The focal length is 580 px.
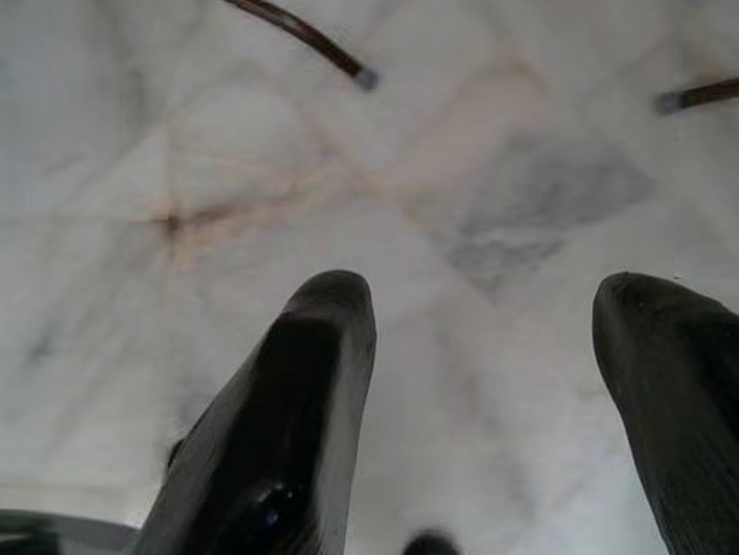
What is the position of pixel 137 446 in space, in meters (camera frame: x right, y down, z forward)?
(-0.263, 0.191, 0.683)

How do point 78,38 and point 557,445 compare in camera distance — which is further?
point 78,38

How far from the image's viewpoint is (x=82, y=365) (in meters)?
0.722

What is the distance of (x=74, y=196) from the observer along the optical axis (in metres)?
0.805

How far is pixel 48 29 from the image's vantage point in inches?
33.71

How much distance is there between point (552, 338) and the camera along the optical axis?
63.8cm

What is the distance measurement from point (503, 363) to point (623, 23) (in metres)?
0.514

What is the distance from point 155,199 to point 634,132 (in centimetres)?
62.7

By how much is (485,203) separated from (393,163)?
0.408ft

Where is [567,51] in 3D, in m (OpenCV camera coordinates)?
(0.272, -0.311, 0.771)

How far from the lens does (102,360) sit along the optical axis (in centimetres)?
71.8

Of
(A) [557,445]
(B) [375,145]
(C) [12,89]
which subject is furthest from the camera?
(C) [12,89]

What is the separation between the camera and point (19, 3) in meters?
0.869

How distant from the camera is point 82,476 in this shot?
27.11 inches

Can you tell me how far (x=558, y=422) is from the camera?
0.622m

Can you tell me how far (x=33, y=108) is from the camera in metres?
0.844

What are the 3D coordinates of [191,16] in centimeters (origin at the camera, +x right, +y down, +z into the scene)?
(-25.2, -37.2, 82.2)

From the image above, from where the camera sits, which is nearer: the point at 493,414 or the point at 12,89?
the point at 493,414

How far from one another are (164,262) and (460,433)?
0.412 metres

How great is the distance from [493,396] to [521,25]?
508mm

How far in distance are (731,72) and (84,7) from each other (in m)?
0.928

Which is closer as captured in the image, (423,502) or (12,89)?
(423,502)

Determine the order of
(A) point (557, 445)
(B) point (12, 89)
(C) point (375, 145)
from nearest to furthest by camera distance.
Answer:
(A) point (557, 445), (C) point (375, 145), (B) point (12, 89)
